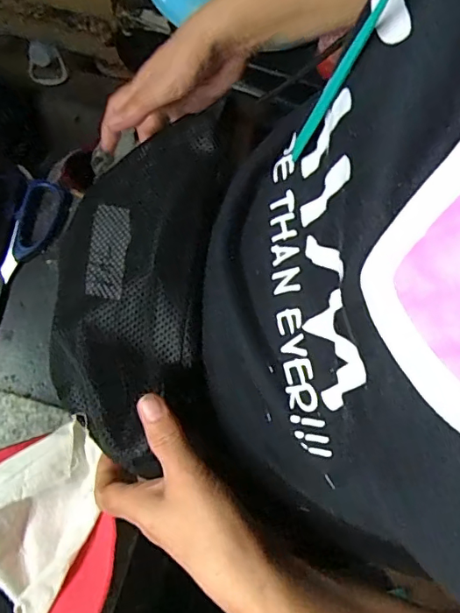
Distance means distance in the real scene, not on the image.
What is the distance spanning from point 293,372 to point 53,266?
0.945ft

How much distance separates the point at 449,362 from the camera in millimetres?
154

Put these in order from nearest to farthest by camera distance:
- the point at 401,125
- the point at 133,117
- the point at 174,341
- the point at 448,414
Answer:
the point at 448,414 < the point at 401,125 < the point at 174,341 < the point at 133,117

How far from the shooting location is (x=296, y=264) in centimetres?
24.7

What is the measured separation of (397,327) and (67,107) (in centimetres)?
144.0

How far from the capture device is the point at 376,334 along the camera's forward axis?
0.558 feet

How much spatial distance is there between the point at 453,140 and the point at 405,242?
1.36 inches

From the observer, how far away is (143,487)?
28.8 centimetres

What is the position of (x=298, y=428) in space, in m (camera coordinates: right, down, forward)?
(0.033, 0.059, 0.239)

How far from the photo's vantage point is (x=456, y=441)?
0.148 m

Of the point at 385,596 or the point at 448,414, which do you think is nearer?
the point at 448,414

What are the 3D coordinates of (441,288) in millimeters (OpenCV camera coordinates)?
(67, -6, 160)

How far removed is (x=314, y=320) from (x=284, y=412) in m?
0.047

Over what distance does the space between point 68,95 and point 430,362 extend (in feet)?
4.675

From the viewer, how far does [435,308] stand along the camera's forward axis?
15.9cm

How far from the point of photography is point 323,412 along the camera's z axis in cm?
23.7

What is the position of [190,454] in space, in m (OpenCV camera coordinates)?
(-0.022, 0.083, 0.276)

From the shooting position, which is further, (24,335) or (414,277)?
(24,335)

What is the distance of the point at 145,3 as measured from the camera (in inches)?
25.26

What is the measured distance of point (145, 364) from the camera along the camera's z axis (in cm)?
34.4

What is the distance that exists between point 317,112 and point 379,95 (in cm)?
4.6

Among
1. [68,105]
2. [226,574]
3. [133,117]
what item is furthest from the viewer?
[68,105]

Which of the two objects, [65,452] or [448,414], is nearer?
[448,414]
